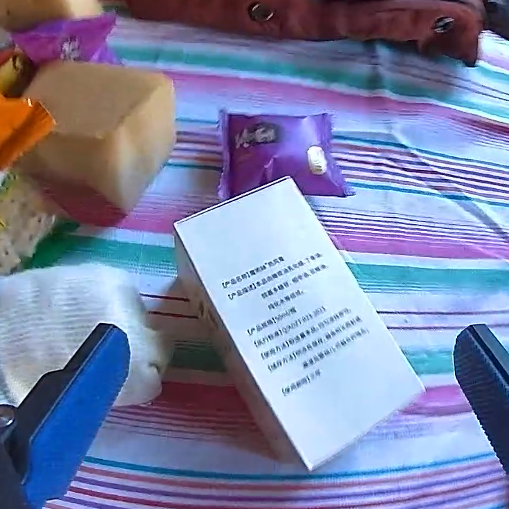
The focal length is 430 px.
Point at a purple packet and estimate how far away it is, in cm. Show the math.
Pixel: (281, 149)
Edge pixels: (222, 154), (332, 154)
Span in the image = 332 - 222 = 110 px
Physical span ≈ 5.4 cm
Distance from the camera = focal length · physical span / span in the image = 430 · 5.4 / 110 = 21.1 cm
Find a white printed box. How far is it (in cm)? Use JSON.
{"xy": [301, 309], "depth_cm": 14.0}
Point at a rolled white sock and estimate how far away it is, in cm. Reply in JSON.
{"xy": [51, 322], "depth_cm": 12.7}
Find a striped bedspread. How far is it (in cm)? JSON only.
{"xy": [224, 503], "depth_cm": 14.1}
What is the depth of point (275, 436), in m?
0.138
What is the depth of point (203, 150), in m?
0.225
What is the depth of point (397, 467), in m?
0.161
